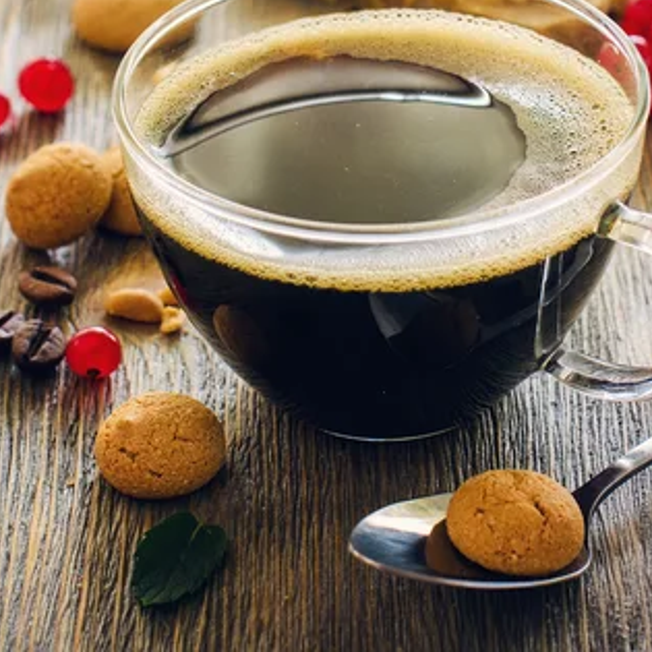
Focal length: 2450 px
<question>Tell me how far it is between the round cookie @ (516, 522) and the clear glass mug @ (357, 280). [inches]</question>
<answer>2.0 in</answer>
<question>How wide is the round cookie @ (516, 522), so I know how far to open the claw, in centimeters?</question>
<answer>2.3 cm</answer>
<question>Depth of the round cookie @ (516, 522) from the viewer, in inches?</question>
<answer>16.3 in</answer>
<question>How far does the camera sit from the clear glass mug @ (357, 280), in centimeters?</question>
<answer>40.7 cm</answer>
